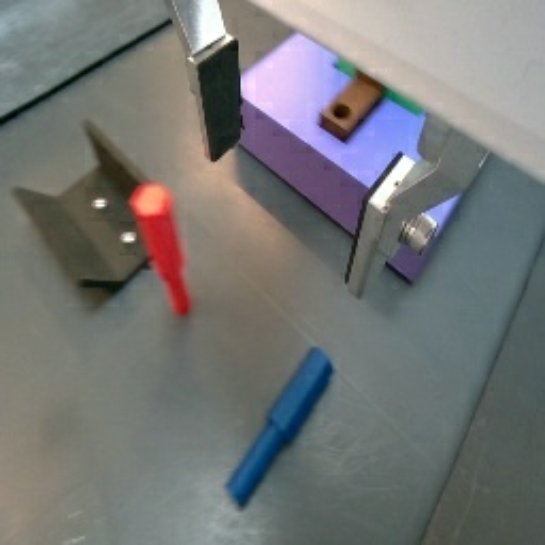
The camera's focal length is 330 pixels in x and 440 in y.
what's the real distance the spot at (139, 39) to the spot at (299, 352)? approximately 437mm
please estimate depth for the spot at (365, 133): approximately 313mm
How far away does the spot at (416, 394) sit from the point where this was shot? approximately 257mm
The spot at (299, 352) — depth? approximately 273mm
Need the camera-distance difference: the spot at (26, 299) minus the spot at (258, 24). approximately -220mm
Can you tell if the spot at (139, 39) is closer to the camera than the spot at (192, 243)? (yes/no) no
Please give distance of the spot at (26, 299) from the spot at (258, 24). approximately 431mm
